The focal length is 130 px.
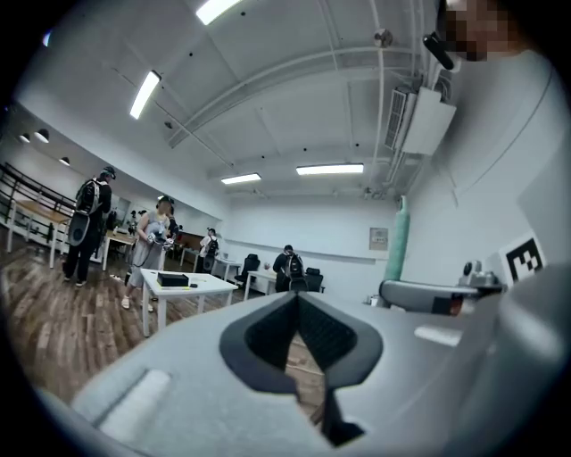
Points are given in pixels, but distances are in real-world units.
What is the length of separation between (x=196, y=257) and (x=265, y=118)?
442.8 centimetres

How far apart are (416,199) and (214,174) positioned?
5.433 meters

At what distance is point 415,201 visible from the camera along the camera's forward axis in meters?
2.247

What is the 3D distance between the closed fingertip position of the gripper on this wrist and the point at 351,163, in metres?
2.367

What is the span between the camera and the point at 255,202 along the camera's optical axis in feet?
14.565

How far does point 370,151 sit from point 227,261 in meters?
4.584

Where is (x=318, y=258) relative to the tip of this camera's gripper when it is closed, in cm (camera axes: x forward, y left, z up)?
(320.2, -68.0, -75.9)

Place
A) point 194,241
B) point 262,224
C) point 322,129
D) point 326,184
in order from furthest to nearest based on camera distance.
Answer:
point 194,241
point 262,224
point 326,184
point 322,129

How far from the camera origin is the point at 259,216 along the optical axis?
4231 mm

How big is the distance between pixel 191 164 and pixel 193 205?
1.230 meters

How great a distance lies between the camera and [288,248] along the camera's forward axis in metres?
2.544

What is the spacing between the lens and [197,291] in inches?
37.98

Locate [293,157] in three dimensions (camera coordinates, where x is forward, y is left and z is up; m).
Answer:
(2.809, -0.050, 1.537)

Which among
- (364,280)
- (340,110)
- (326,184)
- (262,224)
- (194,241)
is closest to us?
(340,110)

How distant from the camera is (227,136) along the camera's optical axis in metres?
2.419

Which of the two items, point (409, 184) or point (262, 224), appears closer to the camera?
point (409, 184)

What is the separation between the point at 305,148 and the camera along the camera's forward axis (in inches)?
99.19

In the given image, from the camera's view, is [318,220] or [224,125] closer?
[224,125]

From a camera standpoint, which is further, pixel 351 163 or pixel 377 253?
pixel 377 253

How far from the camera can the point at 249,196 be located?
4609 millimetres

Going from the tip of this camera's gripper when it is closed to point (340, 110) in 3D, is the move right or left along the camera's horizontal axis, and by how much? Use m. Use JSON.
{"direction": "right", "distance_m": 0.741}

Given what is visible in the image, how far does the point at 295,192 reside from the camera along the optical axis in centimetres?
384.2

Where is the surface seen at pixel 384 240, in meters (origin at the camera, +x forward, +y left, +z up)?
(2.801, -2.197, -0.337)

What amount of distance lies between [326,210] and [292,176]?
1251 mm

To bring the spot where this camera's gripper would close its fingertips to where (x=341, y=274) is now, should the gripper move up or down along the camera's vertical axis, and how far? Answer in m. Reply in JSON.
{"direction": "down", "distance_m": 1.104}

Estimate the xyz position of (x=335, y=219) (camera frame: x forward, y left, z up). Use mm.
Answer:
(3355, -1133, 185)

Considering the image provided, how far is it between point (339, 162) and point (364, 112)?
1189 millimetres
